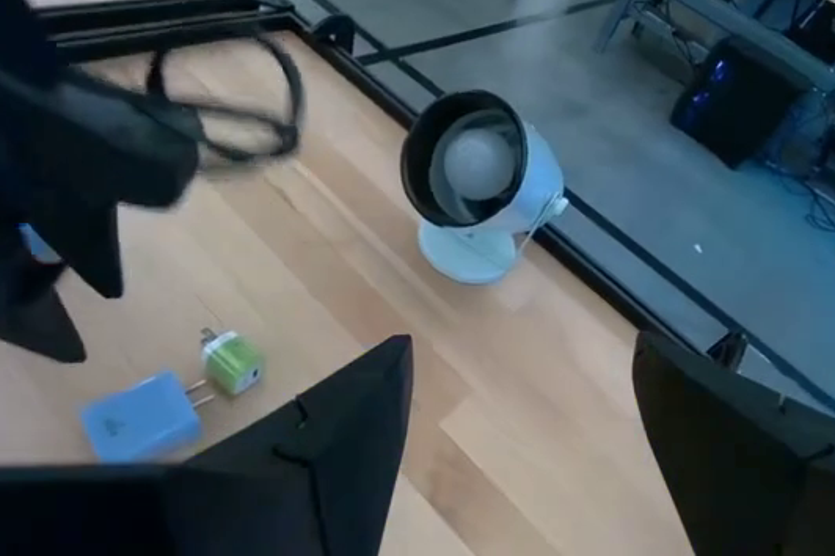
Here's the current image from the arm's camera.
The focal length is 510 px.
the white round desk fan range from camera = 410 millimetres
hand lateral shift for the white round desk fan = 14 millimetres to the left
